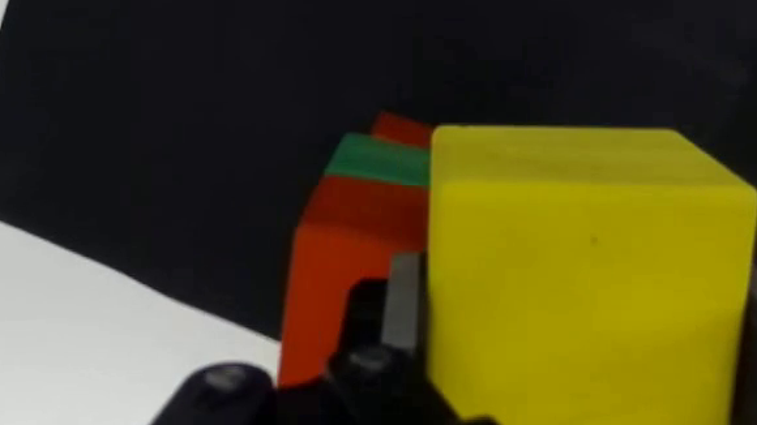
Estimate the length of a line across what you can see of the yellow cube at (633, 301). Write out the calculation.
Real size ≈ 5.2 cm
Opposite edges: (428, 296), (745, 305)
Apparent size = √((745 − 428)² + (305 − 296)²) = 317 px
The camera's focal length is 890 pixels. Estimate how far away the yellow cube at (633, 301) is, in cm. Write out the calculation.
Depth = focal length × real size / apparent size = 890 × 5.2 / 317 = 14.6 cm
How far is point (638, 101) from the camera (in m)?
0.337
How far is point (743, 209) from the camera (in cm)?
14.1
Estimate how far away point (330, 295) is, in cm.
20.2
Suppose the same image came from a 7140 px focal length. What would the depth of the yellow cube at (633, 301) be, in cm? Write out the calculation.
Depth = focal length × real size / apparent size = 7140 × 5.2 / 317 = 117.1 cm
